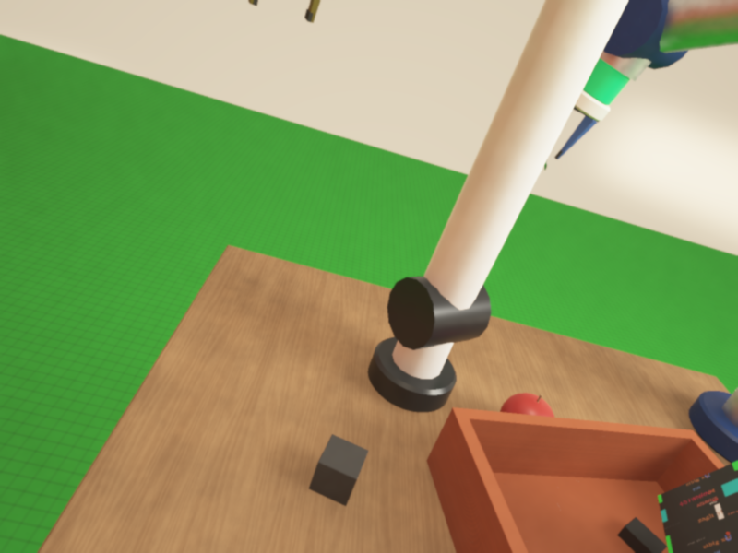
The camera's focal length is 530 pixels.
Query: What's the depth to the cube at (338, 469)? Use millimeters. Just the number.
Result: 452
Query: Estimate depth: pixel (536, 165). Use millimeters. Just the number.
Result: 476
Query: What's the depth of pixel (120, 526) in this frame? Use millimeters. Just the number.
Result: 395
